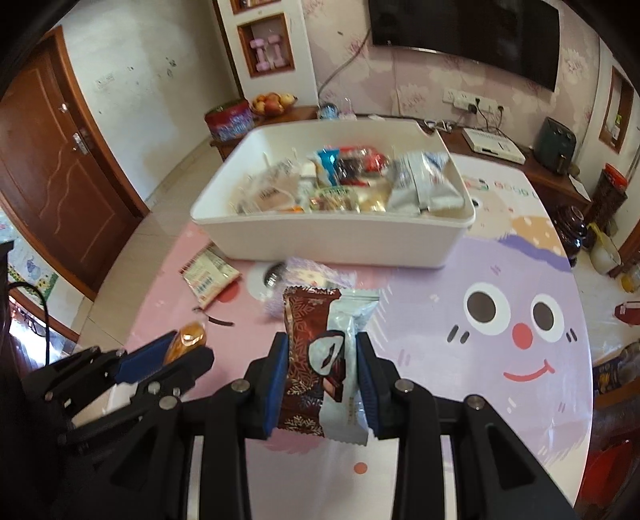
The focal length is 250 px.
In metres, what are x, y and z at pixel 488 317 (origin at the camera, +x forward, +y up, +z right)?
(0.224, -0.046, 0.187)

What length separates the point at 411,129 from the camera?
1.081 ft

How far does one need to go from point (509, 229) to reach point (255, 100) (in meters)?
1.34

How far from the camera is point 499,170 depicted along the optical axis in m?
0.36

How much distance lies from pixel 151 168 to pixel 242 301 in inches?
84.85

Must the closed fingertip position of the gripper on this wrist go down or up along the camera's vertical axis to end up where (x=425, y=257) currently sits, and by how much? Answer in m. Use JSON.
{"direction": "up", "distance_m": 0.056}

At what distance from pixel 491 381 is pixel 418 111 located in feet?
4.80

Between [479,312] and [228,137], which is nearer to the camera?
[479,312]

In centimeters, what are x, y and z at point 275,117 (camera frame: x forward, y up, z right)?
(109.7, 84.8, -24.2)

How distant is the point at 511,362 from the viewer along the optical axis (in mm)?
190

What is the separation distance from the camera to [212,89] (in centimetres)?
191.8

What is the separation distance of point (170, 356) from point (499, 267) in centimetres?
35.4

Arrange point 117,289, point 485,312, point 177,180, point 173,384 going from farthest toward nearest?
point 177,180 > point 117,289 > point 485,312 > point 173,384

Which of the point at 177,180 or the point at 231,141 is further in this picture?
the point at 177,180

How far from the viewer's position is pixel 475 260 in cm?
26.6

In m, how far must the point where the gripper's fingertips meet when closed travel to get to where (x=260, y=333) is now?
0.15

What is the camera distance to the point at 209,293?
0.28m

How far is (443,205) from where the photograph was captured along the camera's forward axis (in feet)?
0.75

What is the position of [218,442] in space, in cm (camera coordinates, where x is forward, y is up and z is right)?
(5.2, -4.6, -2.8)

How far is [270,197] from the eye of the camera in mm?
293

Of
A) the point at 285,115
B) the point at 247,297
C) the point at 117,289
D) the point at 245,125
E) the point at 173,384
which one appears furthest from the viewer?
the point at 117,289

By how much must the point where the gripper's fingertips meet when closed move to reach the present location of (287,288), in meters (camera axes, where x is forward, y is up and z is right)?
(0.004, 0.030, -0.019)

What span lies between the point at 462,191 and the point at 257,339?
0.27 metres

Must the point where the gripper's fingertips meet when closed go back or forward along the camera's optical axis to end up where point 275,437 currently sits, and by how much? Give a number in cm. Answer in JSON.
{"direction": "forward", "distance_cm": 6.4}

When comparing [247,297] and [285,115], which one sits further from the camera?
[285,115]

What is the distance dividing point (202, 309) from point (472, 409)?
0.30 metres

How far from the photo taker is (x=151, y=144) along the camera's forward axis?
1.51 m
